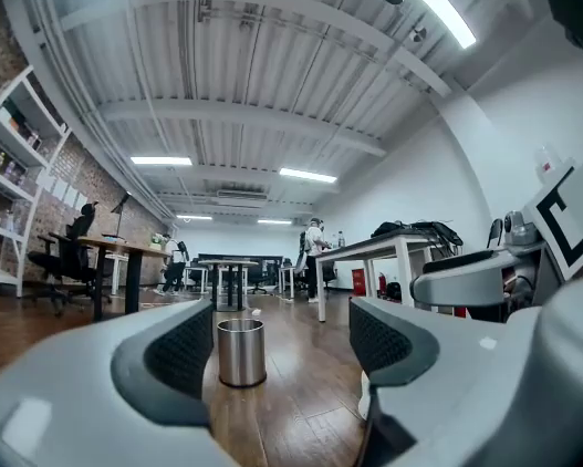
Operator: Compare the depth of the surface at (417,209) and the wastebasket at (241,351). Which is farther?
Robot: the surface at (417,209)
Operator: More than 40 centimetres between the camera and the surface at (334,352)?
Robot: yes
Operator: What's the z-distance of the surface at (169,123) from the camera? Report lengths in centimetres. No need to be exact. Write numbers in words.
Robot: two hundred fifteen centimetres
